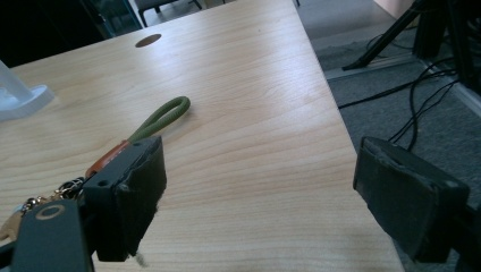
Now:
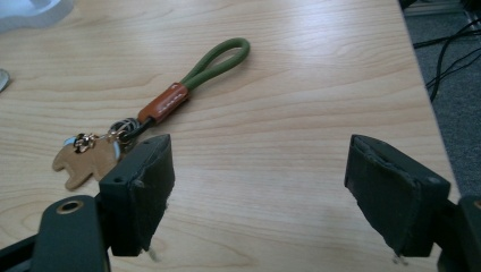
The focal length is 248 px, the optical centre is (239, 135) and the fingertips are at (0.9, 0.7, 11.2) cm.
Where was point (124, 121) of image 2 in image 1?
[73, 181]
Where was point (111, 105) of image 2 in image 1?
[68, 170]
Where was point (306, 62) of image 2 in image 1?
[239, 107]
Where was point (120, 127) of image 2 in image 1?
[67, 186]
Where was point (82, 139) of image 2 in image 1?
[29, 204]
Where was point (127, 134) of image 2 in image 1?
[71, 190]
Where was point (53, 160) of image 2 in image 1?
[0, 230]
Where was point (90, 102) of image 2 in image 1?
[49, 171]
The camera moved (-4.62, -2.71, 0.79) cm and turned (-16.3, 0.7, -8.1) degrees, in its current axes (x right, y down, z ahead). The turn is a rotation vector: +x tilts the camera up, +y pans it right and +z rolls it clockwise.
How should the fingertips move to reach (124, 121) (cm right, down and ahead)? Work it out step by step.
Same point in image 1: (73, 181)
Lens distortion: small
Without the rotation = (73, 181) rotated by (16.3, -0.7, 8.1) degrees = (68, 86)
Disparity in x = 68 − 124 = -56 px
Pixels from centre = 68 − 239 = -171 px
Depth = (focal length × move right − pixels from centre × move ahead) ÷ disparity = (248 × (-4.62) − (-171) × 0.79) ÷ (-56) = (-1145.76 − (-135.09)) ÷ (-56) = -1010.67 ÷ (-56) = 18.0 cm
Right of the camera ≈ -8.5 cm
Down from the camera ≈ -1.0 cm
Offset = (right, down, depth) − fingertips = (-8.5, -1.0, 18.0) − (0.9, 0.7, 11.2) = (-9.4, -1.7, 6.8) cm
If I closed now, would that point be between the fingertips? no
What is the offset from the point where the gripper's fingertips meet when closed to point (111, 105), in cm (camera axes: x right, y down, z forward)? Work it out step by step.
Same point in image 1: (68, 170)
Lens distortion: small
Without the rotation = (68, 170) rotated by (16.3, -0.7, 8.1) degrees = (63, 74)
Disparity in x = 63 − 111 = -48 px
Pixels from centre = 63 − 239 = -176 px
Depth = (focal length × move right − pixels from centre × move ahead) ÷ disparity = (248 × (-4.62) − (-176) × 0.79) ÷ (-48) = (-1145.76 − (-139.04)) ÷ (-48) = -1006.72 ÷ (-48) = 21.0 cm
Right of the camera ≈ -11.0 cm
Down from the camera ≈ -2.5 cm
Offset = (right, down, depth) − fingertips = (-11.0, -2.5, 21.0) − (0.9, 0.7, 11.2) = (-11.9, -3.2, 9.8) cm
If I closed now, would that point be between the fingertips? no
